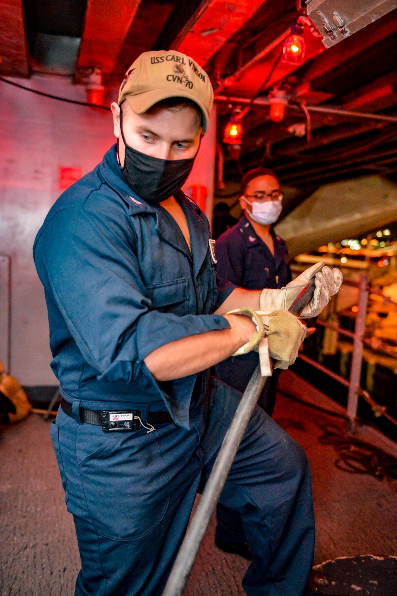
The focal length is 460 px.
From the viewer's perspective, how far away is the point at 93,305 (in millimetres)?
1161

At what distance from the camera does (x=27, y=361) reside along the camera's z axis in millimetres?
3812

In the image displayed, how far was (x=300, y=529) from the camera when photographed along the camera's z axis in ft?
5.51

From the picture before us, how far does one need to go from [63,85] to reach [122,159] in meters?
2.73

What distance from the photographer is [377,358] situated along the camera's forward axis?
22.2 feet

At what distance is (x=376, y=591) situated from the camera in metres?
1.89

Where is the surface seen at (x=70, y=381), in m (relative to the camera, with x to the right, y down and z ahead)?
(-0.38, 0.25, 1.36)

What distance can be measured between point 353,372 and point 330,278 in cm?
228

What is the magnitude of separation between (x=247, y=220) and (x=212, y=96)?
1.61 m

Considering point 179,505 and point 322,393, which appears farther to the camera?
point 322,393

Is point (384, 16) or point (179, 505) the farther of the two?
point (384, 16)

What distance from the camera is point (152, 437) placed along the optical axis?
4.56 feet

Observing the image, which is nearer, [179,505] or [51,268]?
[51,268]

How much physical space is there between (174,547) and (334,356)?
7.99 meters

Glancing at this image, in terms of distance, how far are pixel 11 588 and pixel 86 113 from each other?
328 cm

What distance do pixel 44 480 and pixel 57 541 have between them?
585 millimetres

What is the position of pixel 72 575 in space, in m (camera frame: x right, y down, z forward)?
(-0.55, 1.22, 2.01)

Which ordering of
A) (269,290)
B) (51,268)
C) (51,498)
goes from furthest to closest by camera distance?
1. (51,498)
2. (269,290)
3. (51,268)

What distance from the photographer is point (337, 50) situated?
322 centimetres

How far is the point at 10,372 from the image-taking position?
379 centimetres

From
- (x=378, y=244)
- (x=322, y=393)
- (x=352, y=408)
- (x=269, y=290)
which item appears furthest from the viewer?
(x=378, y=244)

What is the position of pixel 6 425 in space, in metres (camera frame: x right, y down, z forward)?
(-1.46, 0.97, 3.49)

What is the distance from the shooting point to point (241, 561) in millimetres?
2152
